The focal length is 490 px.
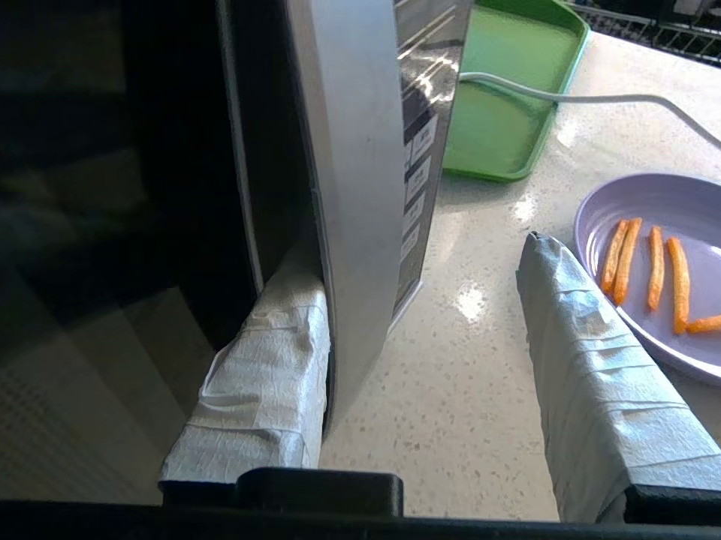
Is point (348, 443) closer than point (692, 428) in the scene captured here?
No

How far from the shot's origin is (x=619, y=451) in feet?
0.229

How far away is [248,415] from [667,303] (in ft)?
1.095

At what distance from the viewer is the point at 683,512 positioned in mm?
63

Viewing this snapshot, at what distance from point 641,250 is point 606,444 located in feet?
1.084

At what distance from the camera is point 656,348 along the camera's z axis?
27.8 cm

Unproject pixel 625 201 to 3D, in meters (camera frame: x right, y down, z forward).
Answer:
(0.215, -0.056, 0.379)

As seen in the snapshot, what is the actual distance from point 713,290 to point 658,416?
329 millimetres

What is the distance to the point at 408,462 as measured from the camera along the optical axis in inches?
9.68

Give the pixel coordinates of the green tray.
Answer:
(511, 97)

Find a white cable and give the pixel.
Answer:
(635, 98)

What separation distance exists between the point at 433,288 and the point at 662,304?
0.160m

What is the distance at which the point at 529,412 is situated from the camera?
26.6cm

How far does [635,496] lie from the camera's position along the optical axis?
6.4 centimetres

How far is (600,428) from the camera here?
0.075 m

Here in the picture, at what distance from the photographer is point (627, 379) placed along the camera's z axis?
0.081m

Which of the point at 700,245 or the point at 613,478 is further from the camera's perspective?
the point at 700,245

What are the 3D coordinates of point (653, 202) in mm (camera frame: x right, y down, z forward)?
(241, -56, 382)

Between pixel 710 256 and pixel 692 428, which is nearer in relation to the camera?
pixel 692 428
